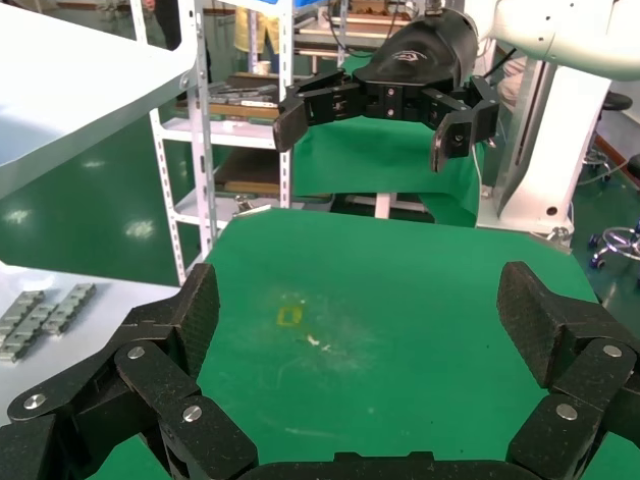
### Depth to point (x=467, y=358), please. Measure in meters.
The camera sees point (x=467, y=358) at a depth of 0.531 m.

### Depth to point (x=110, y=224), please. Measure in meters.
The camera sees point (x=110, y=224) at a depth of 2.222 m.

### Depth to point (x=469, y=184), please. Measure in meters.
The camera sees point (x=469, y=184) at a depth of 1.274 m.

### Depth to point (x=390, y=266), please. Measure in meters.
The camera sees point (x=390, y=266) at a depth of 0.678 m.

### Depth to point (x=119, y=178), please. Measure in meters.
The camera sees point (x=119, y=178) at a depth of 2.640 m.

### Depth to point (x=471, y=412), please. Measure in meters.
The camera sees point (x=471, y=412) at a depth of 0.468 m.

